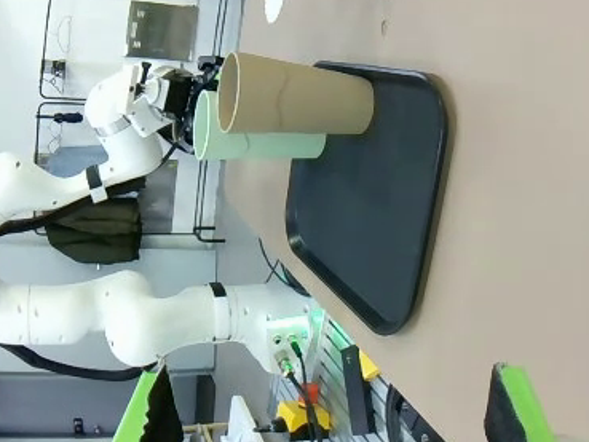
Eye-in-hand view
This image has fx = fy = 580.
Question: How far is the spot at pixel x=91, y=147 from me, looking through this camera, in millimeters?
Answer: Around 4120 millimeters.

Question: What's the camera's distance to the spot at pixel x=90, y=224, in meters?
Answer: Around 4.058 meters.

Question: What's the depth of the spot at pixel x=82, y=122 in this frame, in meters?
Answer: Around 4.064 meters.

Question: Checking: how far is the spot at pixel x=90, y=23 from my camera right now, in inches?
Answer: Around 153.4 inches.

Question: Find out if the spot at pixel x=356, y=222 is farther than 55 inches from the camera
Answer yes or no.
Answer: No.

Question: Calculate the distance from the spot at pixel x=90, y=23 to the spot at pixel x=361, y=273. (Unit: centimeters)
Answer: Around 391.9 centimeters.

